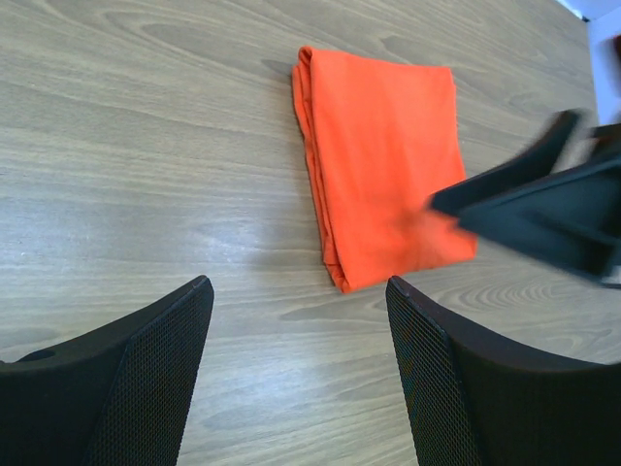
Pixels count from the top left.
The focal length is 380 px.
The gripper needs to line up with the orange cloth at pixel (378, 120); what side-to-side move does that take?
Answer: The left-right offset of the orange cloth at pixel (378, 120) with respect to the end effector is 6.8cm right.
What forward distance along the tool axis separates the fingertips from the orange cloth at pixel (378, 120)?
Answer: The along-axis distance from the fingertips to the orange cloth at pixel (378, 120) works out to 22.8cm.
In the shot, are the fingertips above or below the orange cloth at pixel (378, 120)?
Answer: The fingertips appear below the orange cloth at pixel (378, 120) in the shot.
